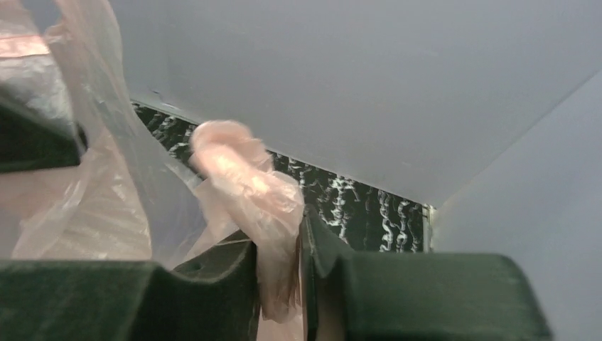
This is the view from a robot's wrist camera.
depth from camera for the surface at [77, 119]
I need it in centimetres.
around 12.7 cm
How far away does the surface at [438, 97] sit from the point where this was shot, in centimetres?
around 63.7 cm
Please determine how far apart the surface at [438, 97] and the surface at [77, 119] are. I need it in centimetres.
around 64.9 cm
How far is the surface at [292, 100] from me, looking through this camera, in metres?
around 0.727 m
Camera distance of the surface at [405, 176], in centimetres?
around 81.4 cm
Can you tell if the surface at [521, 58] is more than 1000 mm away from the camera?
no
